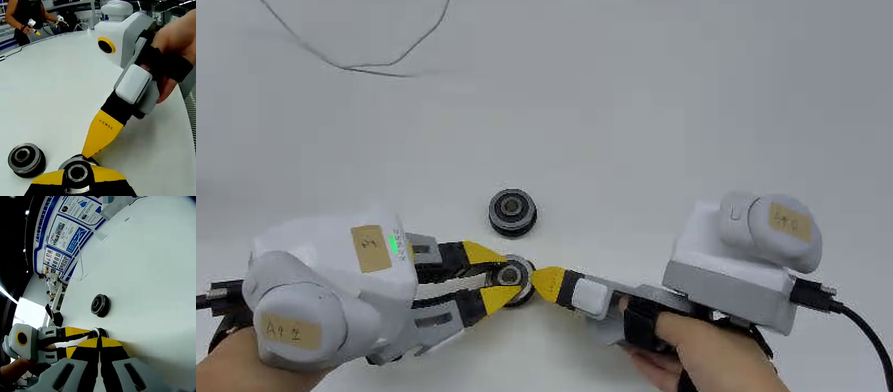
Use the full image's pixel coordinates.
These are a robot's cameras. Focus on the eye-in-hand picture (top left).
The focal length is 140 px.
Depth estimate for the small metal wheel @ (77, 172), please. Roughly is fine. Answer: 0.12 metres
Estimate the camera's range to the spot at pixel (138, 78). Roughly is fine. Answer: 0.12 metres
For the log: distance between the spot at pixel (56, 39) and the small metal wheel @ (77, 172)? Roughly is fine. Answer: 1.14 metres
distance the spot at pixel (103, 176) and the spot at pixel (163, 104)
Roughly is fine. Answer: 0.19 metres
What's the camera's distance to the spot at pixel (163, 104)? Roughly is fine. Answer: 0.23 metres
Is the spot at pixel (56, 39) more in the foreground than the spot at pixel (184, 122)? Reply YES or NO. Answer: NO
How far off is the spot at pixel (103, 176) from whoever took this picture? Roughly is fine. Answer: 0.09 metres
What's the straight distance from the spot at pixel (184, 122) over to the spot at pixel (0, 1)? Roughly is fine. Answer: 2.82 metres
